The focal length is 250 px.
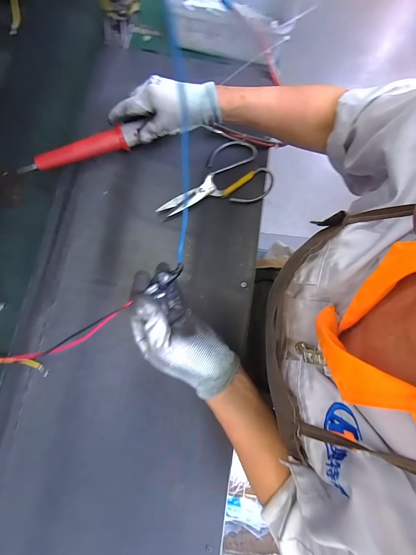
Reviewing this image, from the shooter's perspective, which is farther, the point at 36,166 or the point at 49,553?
the point at 36,166

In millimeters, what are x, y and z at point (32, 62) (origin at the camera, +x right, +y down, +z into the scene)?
(-322, -396, 455)

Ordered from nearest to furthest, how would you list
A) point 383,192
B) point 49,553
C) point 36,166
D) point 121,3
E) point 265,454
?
1. point 383,192
2. point 265,454
3. point 49,553
4. point 36,166
5. point 121,3

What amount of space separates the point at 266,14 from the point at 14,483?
0.919m

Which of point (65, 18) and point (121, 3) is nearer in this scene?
point (121, 3)

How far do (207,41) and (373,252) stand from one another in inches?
19.71

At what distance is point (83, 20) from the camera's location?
493mm

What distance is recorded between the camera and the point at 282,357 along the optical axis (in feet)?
0.809

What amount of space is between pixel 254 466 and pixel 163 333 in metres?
0.185

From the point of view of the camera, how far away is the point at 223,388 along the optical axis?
0.270 m

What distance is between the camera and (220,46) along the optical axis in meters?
0.455

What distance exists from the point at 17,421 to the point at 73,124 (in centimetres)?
49.2

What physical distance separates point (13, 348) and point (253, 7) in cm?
77.2

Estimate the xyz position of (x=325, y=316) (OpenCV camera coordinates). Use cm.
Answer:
(9.8, 3.2, 20.7)

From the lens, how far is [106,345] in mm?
370

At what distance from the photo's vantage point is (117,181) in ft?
1.395

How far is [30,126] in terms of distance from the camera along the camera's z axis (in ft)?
1.445

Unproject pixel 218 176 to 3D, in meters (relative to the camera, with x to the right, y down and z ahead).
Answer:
(0.018, -0.173, 0.422)

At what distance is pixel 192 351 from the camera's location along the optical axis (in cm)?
26.4

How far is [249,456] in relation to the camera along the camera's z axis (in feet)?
0.918

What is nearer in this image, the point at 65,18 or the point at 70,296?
the point at 70,296

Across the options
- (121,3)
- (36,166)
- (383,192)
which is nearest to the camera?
(383,192)

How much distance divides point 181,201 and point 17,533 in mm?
500
